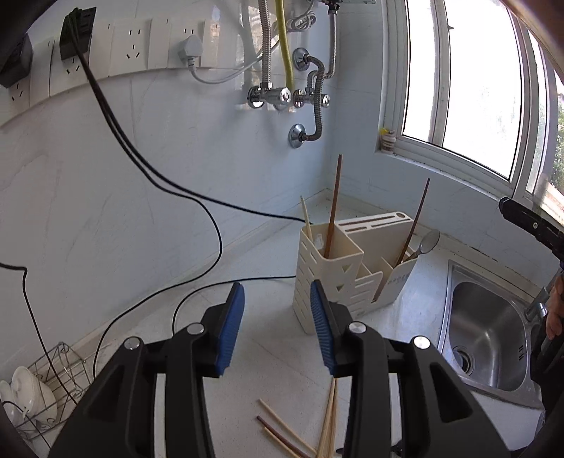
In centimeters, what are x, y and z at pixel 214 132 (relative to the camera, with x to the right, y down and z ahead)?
(-11.0, -17.8, 32.8)

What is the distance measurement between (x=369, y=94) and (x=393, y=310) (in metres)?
0.59

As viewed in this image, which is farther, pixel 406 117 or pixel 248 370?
pixel 406 117

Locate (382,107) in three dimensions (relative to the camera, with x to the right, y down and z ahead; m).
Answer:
(0.323, -0.399, 0.528)

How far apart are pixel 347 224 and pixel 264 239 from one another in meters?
0.28

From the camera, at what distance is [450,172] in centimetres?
49.6

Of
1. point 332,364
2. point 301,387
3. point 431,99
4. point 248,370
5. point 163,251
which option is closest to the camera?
point 332,364

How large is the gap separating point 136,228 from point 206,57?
289mm

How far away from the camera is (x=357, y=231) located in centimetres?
29.4

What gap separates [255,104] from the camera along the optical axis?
358 millimetres

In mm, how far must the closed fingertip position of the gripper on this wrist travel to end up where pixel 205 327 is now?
61

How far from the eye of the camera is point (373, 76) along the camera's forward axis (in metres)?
0.47

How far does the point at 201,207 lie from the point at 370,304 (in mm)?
352

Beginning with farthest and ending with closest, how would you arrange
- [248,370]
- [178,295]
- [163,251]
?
[178,295], [163,251], [248,370]

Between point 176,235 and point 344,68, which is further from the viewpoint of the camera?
point 344,68

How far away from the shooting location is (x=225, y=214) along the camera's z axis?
1.416 ft

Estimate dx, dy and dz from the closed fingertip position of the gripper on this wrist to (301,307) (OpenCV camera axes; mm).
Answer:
(36, 80, 206)

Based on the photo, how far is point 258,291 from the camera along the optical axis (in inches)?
16.42

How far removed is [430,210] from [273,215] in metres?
0.48

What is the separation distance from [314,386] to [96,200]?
16.01 inches

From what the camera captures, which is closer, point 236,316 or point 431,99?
point 236,316

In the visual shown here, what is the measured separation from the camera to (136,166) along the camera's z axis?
0.812 ft

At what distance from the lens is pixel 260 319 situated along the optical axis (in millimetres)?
361

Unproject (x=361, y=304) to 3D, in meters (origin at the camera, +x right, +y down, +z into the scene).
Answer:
(0.140, 0.115, 0.334)

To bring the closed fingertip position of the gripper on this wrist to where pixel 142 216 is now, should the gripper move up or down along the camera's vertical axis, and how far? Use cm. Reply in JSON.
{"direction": "up", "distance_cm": 6.7}

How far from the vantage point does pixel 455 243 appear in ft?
1.69

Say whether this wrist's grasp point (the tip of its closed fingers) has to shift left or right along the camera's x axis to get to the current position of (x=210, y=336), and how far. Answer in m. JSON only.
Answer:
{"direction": "left", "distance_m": 0.026}
